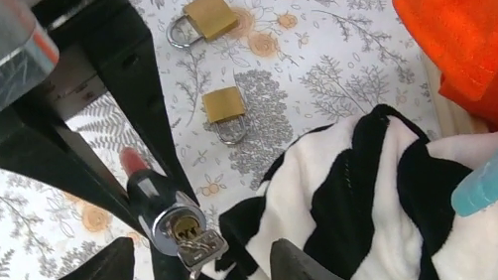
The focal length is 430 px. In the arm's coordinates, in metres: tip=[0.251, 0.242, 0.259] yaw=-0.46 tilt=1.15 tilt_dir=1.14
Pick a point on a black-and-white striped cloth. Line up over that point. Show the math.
Black-and-white striped cloth: at (490, 268)
Going straight down, the gripper lands at: (205, 253)
Gap right in the picture ≈ 0.180 m
Gap up in the picture ≈ 0.006 m, ignoring height (the point only appears below the landing spot because of the viewpoint)
Picture right, in the arm's axes = (cos(yaw), sin(yaw)) = (cos(-0.46), sin(-0.46)) = (0.896, -0.444)
Picture up, in the arm's axes = (-sin(yaw), cos(yaw)) = (0.444, 0.896)
Move = gap right · picture right + gap up · picture up = 0.180 · (0.896, -0.444) + 0.006 · (0.444, 0.896) = (0.164, -0.075) m
New position = tip + move = (0.251, 0.242) + (0.164, -0.075) = (0.415, 0.167) m
Distance to move = √(0.164² + (-0.075)²) = 0.180 m
Lined up before moving (within 0.02 m)? 0.180 ≥ 0.02, so no
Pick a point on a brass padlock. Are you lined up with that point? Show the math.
Brass padlock: at (210, 16)
Going straight down, the gripper lands at: (205, 253)
Gap right in the picture ≈ -0.010 m
Gap up in the picture ≈ 0.282 m
Picture right, in the arm's axes = (cos(yaw), sin(yaw)) = (cos(-0.46), sin(-0.46)) = (0.896, -0.444)
Picture up, in the arm's axes = (-sin(yaw), cos(yaw)) = (0.444, 0.896)
Move = gap right · picture right + gap up · picture up = -0.010 · (0.896, -0.444) + 0.282 · (0.444, 0.896) = (0.116, 0.257) m
New position = tip + move = (0.251, 0.242) + (0.116, 0.257) = (0.367, 0.499) m
Distance to move = √(0.116² + 0.257²) = 0.282 m
Lined up (within 0.02 m)? 0.282 ≥ 0.02, so no
